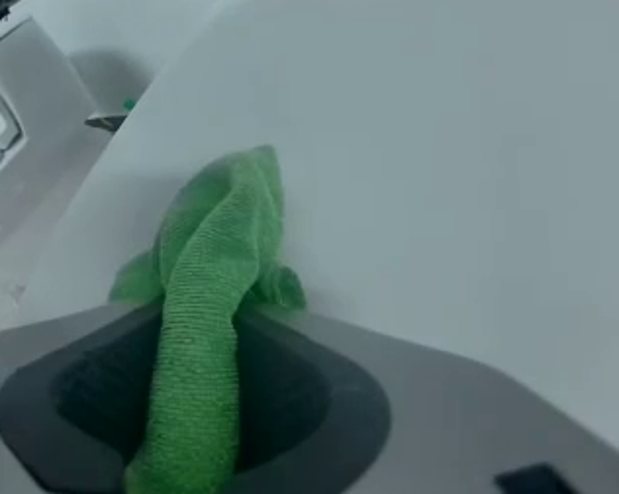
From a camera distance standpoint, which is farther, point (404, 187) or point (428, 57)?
point (428, 57)

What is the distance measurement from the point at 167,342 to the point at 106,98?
1242 mm

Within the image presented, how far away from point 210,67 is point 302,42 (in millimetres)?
84

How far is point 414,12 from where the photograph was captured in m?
0.185

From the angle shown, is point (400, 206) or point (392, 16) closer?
point (400, 206)

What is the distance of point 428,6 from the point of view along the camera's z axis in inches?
7.25

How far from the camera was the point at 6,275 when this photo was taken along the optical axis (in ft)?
2.089

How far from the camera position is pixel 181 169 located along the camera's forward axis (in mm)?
179

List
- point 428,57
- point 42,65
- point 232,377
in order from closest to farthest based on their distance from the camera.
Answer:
point 232,377, point 428,57, point 42,65

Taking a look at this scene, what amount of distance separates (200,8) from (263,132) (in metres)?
0.615

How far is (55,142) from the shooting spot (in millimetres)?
550

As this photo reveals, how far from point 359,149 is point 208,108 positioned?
11.8 centimetres

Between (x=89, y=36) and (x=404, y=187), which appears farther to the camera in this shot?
(x=89, y=36)

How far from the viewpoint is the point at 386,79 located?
169 millimetres

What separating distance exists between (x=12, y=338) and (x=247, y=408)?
0.256 ft

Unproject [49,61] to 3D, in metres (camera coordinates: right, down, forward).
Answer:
(-0.614, -0.424, 0.434)

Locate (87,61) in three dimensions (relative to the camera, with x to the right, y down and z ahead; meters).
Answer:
(-0.763, -0.631, 0.704)

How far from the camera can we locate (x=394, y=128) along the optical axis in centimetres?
15.7

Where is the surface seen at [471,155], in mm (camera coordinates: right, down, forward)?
(80, -38, 143)

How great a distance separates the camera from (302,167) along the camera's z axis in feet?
0.528

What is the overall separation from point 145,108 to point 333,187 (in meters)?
0.187

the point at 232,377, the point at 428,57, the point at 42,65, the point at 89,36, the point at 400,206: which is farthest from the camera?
the point at 89,36

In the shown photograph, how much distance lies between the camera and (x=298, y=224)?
150 mm
